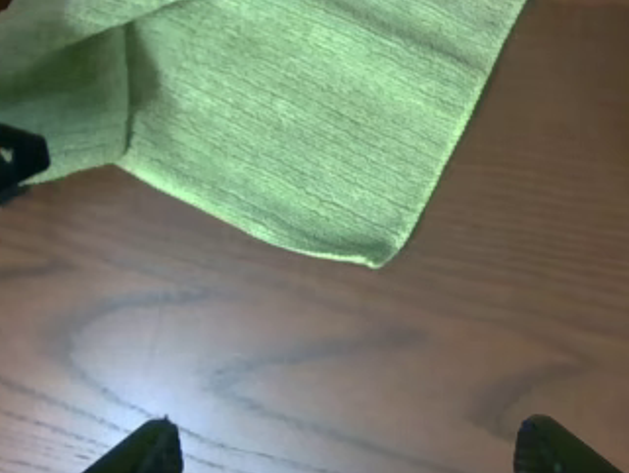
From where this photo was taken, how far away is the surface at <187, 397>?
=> Roughly 34.7 centimeters.
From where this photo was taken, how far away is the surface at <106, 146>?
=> Roughly 33.4 centimeters.
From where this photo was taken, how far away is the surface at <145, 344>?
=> Roughly 35.1 centimeters.
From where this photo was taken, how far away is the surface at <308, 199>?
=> Roughly 33.4 centimeters.
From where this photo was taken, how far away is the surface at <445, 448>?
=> Roughly 32.5 centimeters.
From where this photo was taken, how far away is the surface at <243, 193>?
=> Roughly 34.0 centimeters.
